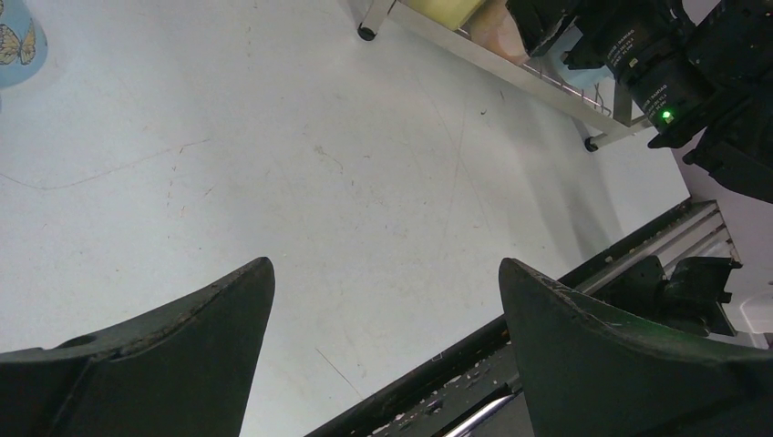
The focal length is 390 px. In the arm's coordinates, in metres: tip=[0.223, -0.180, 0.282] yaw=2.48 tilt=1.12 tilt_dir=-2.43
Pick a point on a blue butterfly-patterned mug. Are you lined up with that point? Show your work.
Blue butterfly-patterned mug: at (23, 38)
Going straight down, the gripper lands at: (284, 288)
Gap right in the image ≈ -0.221 m
Gap up in the image ≈ 0.194 m
Image right, in the arm's axes = (cos(yaw), sin(yaw)) = (cos(2.48), sin(2.48)) = (-0.789, 0.614)
Image up, in the arm's axes = (-sin(yaw), cos(yaw)) = (-0.614, -0.789)
Move = gap right * image right + gap up * image up = -0.221 * (-0.789, 0.614) + 0.194 * (-0.614, -0.789) = (0.055, -0.289) m
Target = tip + move = (0.223, -0.180) + (0.055, -0.289) = (0.278, -0.469) m
Distance to move = sqrt(0.055^2 + (-0.289)^2) = 0.294 m
Lined up (within 0.02 m)? 0.294 >= 0.02, so no
